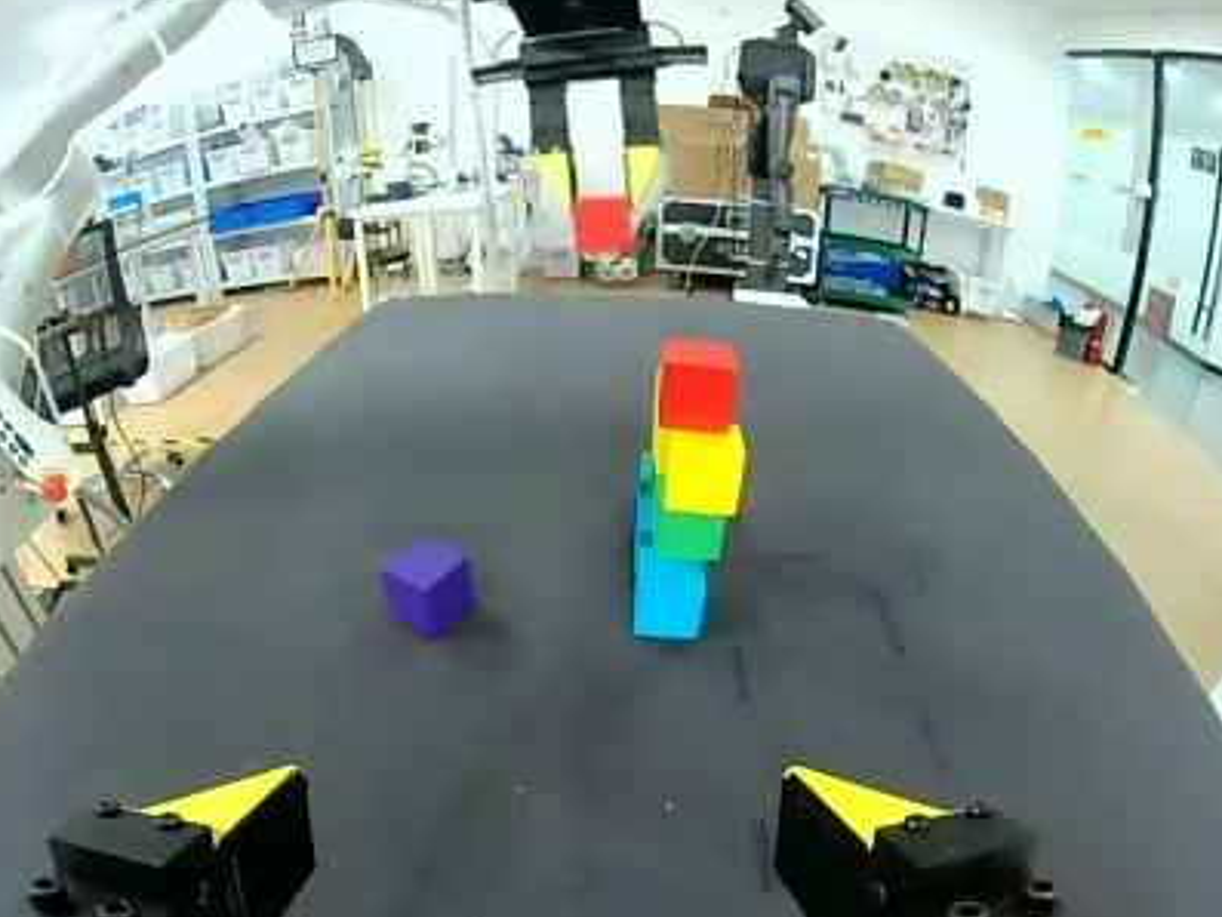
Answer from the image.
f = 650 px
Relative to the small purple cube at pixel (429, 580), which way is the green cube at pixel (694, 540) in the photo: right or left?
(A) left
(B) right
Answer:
B
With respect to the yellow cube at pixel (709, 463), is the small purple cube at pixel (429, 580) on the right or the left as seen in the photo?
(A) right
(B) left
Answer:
B
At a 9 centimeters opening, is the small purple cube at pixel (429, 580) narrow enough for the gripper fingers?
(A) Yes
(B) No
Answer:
A
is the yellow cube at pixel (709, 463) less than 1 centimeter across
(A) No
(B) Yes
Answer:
A
